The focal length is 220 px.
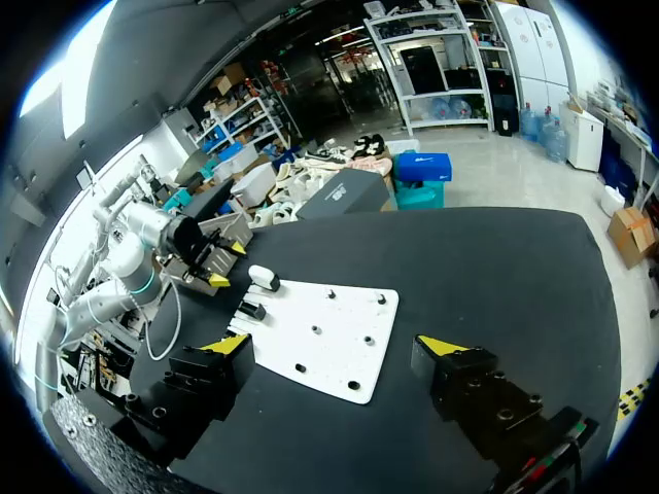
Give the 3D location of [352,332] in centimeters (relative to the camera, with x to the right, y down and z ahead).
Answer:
(2.5, 9.9, 27.6)

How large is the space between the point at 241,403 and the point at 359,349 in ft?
0.703

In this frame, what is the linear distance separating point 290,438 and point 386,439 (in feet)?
0.409

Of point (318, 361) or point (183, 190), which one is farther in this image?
point (183, 190)

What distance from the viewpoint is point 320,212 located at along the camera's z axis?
2.522ft

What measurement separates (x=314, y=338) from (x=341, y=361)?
5.7 cm

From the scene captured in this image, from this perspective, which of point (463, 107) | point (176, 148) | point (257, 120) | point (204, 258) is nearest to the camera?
point (204, 258)

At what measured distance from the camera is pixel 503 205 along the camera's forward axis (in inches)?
47.07

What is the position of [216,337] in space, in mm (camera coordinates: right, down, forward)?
(-244, 164, 385)

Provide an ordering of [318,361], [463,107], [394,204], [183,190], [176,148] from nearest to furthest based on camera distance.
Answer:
1. [318,361]
2. [394,204]
3. [183,190]
4. [463,107]
5. [176,148]

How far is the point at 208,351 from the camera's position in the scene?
71mm

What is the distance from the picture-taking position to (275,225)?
578mm

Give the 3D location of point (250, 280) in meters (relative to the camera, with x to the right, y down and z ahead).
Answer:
(-0.186, 0.049, 0.459)

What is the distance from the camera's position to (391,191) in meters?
1.027

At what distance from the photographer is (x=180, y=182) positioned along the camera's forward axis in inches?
123.58

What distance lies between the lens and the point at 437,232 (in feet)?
1.108

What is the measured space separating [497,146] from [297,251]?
2.549 metres

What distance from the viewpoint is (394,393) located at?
20.8 cm

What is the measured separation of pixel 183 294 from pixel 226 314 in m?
0.286

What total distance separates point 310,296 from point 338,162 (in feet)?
3.246

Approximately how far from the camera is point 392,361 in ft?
0.772

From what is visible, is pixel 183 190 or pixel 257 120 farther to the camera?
pixel 257 120

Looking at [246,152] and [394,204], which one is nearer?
[394,204]
